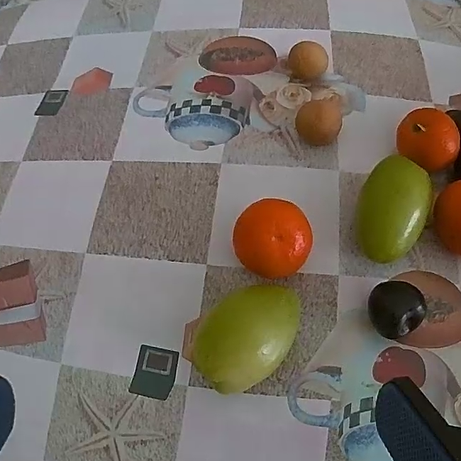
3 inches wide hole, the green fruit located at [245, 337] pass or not yes
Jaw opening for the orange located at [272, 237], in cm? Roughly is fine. Just about 4 centimetres.
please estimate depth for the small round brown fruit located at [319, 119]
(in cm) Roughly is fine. 22 centimetres.
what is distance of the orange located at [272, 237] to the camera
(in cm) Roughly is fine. Close to 19 centimetres.
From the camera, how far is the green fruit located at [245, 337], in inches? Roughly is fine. The depth is 7 inches.
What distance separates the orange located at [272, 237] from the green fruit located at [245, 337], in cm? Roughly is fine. It's about 5 centimetres.
